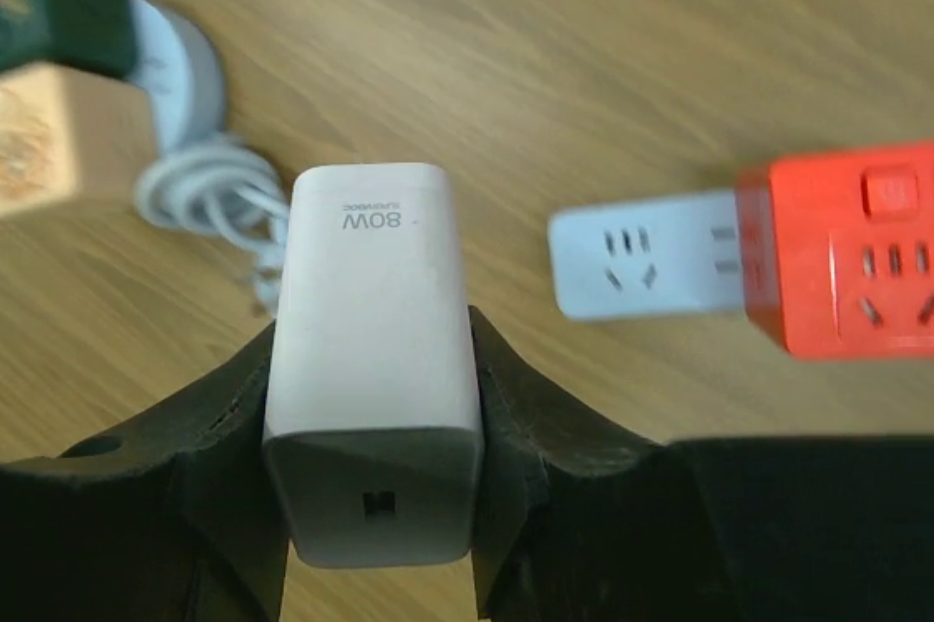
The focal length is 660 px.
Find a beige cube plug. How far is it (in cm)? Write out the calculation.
Pixel: (55, 136)
Edge pixels: (49, 63), (63, 207)
Apparent span = sqrt((63 - 49)^2 + (207 - 63)^2) = 145 px
Actual span: about 5.7 cm
Distance from the camera = focal length * actual span / apparent span = 660 * 5.7 / 145 = 25.9 cm
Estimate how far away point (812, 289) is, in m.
0.184
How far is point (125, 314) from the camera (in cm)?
35.9
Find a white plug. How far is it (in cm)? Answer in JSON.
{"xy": [372, 432], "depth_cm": 9.1}
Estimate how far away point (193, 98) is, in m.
0.307
